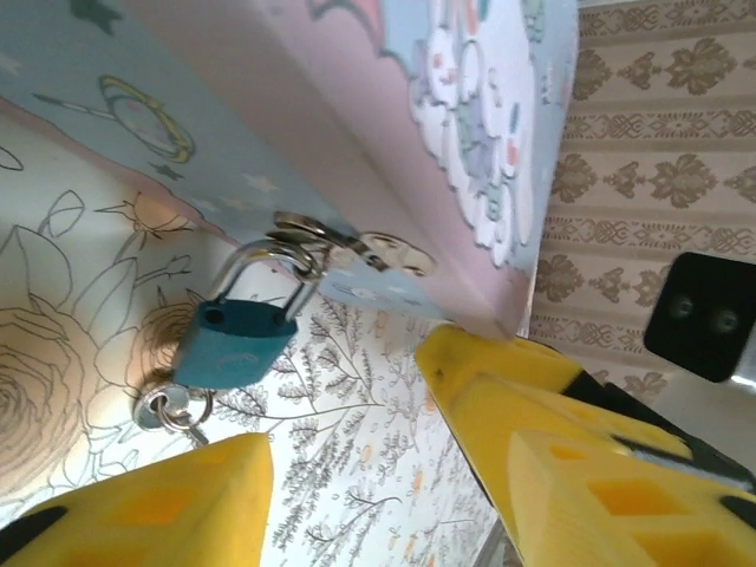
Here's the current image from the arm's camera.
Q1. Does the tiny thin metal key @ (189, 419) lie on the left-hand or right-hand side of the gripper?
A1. left

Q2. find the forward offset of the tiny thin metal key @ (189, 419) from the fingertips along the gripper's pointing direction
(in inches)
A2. ~1.3 in

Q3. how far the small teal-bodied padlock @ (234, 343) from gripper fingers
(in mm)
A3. ~44 mm

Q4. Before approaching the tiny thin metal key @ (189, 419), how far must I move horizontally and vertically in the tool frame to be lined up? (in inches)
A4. left: 2.3 in, down: 0.8 in

